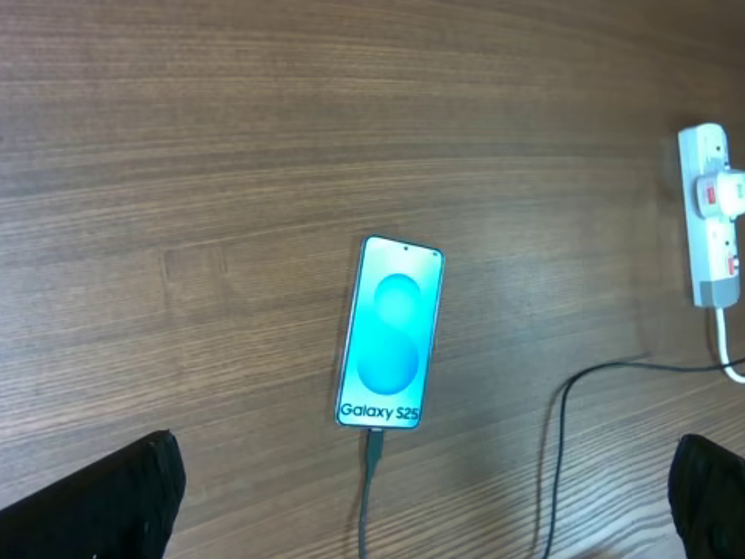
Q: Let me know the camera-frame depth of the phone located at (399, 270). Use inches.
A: approximately 15.5 inches
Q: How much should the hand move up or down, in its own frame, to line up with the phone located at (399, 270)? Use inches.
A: down: 3.7 inches
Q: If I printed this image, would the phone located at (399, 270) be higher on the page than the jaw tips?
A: yes
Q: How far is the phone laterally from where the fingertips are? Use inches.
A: left: 1.1 inches
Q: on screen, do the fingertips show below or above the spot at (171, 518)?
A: above
